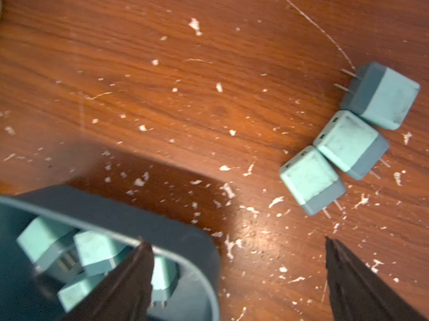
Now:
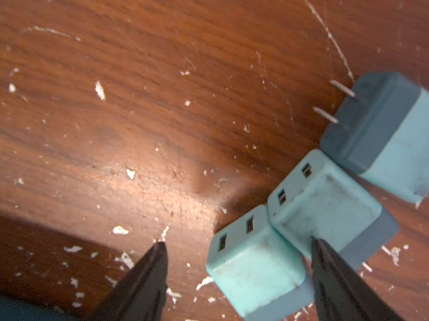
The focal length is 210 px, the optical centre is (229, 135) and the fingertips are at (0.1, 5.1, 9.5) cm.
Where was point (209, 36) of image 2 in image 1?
[276, 55]
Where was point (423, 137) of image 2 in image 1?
[392, 91]
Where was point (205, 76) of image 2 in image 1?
[274, 75]
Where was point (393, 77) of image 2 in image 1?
[372, 63]
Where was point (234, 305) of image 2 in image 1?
[298, 197]
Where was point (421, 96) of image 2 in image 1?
[387, 70]
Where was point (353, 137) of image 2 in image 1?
[355, 96]
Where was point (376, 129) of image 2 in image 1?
[367, 89]
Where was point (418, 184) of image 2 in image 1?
[395, 117]
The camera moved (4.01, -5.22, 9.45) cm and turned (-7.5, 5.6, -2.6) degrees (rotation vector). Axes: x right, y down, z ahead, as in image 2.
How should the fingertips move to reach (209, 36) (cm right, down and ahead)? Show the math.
Same point in image 1: (276, 55)
Lens distortion: small
Without the rotation = (276, 55) rotated by (7.5, -5.6, 2.6) degrees = (261, 25)
Parallax in x = 261 - 209 = 52 px
Pixels from centre = 261 - 229 = 32 px
Depth = (focal length · move right - pixels from centre · move ahead) / parallax = (210 · 4.01 - 32 · 9.45) / 52 = (842.1 - 302.4) / 52 = 539.7 / 52 = 10.4 cm
Right of the camera ≈ -1.0 cm
Down from the camera ≈ -4.6 cm
Offset = (right, down, depth) - fingertips = (-1.0, -4.6, 10.4) - (0.1, 5.1, 9.5) = (-1.1, -9.7, 0.9) cm
If I closed now, would that point be between the fingertips? no
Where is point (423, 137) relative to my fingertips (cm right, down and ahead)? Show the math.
Same point in image 1: (392, 91)
Lens distortion: small, but non-square pixels can throw off triangulation
Depth by eye ≈ 8.6 cm
Right of the camera = (x - centre x) · depth / focal length = (423 - 229) · 8.6 / 210 = 7.9 cm
Down from the camera = (y - centre y) · depth / focal length = (137 - 135) · 8.6 / 210 = 0.1 cm
Offset = (right, down, depth) - fingertips = (7.9, 0.1, 8.6) - (0.1, 5.1, 9.5) = (7.8, -5.0, -0.9) cm
If I closed now, would that point be between the fingertips? no
